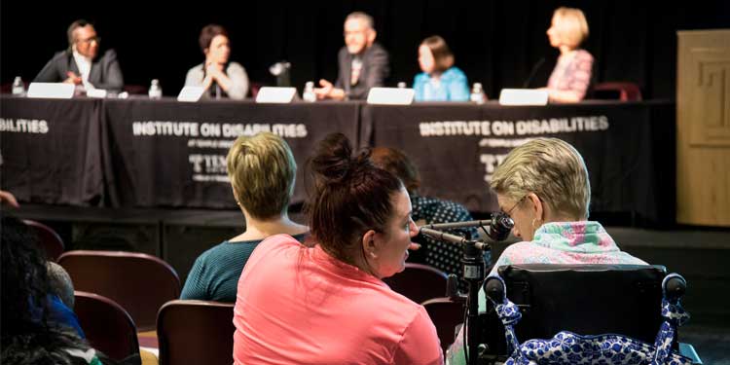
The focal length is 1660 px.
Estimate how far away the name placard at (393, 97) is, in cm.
919.4
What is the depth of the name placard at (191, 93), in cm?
961.6
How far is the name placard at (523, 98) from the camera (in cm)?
884.2
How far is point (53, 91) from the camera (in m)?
9.92
